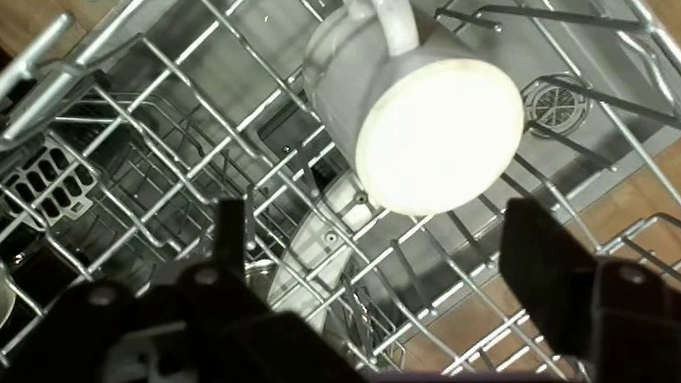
Q: Roughly how much farther back than the surface at x=256, y=338 is the surface at x=445, y=120?
a. 44 cm
b. 19 cm
c. 29 cm
A: b.
Q: what depth is the white cup at x=443, y=135 at
a. 49 cm
b. 81 cm
c. 29 cm
A: c.
Q: Please verify whether the lens is less than 80 cm from the surface at x=338, y=202.
a. Yes
b. No
A: a.
Q: What's the z-distance of the surface at x=521, y=283 from the camera?
a. 26 cm
b. 17 cm
c. 11 cm
A: b.
Q: Estimate the camera's range to the surface at x=498, y=126.
a. 6 cm
b. 14 cm
c. 30 cm
d. 64 cm
A: c.
Q: Depth estimate for the surface at x=368, y=119, please.
a. 28 cm
b. 17 cm
A: a.
